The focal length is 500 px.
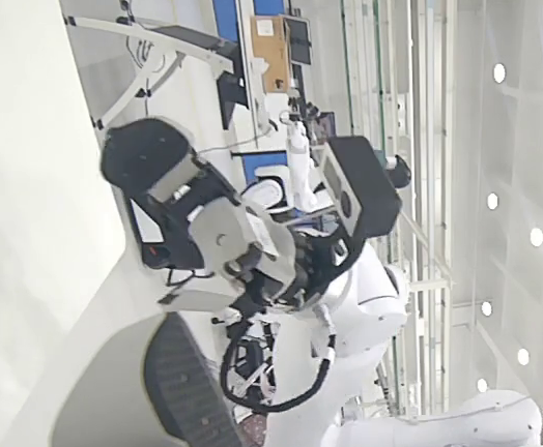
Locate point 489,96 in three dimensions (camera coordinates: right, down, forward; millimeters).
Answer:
(2656, -1660, 6133)

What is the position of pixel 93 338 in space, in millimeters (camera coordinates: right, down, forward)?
(-739, 494, 2348)

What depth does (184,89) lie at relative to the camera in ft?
15.56

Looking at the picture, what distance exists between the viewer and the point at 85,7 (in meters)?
3.00

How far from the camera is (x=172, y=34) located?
2.90 m

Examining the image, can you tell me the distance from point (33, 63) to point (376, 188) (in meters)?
0.48

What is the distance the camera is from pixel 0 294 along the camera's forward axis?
1.667ft

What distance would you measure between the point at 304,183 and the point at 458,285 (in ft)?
15.76

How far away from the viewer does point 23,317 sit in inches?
20.99

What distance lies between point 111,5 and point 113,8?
2.1 cm

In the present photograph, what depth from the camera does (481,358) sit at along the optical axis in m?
6.68

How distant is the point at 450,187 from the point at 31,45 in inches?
253.71

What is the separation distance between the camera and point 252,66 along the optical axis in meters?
2.46

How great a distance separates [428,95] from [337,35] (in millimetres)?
1351

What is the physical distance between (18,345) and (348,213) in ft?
1.11

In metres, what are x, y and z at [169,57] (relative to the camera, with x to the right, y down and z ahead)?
(-0.575, -0.978, 3.538)

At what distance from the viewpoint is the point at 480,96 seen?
6306mm

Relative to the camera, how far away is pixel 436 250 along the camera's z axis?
6795 mm
